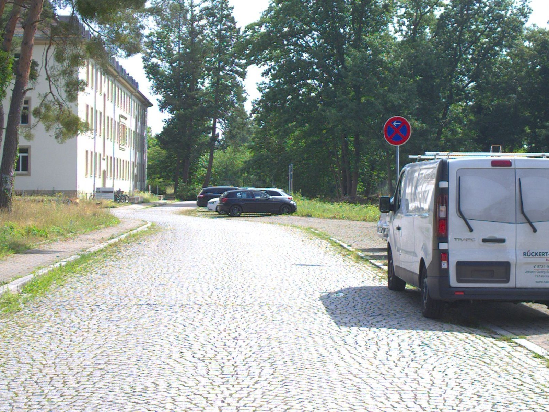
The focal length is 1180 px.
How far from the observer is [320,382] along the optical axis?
8.76m

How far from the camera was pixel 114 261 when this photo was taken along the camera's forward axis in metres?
22.4

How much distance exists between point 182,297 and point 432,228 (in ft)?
10.9

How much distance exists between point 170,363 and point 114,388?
1.25 metres

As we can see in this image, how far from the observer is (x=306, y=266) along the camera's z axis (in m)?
21.0

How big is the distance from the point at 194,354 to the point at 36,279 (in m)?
8.21

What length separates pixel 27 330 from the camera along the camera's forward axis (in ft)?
38.7

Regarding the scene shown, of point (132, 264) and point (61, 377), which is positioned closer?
point (61, 377)

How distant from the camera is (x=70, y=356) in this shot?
994cm

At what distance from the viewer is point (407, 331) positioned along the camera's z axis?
39.8 feet

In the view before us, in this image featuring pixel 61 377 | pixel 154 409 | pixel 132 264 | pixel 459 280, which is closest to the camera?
pixel 154 409

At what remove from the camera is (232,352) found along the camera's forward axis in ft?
33.9

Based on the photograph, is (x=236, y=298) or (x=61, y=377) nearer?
(x=61, y=377)

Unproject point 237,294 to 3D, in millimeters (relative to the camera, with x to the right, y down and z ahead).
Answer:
(-492, 1161, 15524)

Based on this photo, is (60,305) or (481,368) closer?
(481,368)

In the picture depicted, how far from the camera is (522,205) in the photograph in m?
13.4

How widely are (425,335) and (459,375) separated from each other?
2568mm

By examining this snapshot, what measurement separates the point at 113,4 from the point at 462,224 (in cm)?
1383

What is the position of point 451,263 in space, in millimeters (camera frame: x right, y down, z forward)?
(2002, 646, 13325)

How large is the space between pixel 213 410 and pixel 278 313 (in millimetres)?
5702

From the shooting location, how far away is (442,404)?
26.6ft

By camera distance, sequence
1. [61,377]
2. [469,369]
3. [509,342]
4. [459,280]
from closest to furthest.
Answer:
[61,377], [469,369], [509,342], [459,280]

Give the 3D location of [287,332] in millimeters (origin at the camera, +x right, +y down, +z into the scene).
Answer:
(126, 1251, 11678)
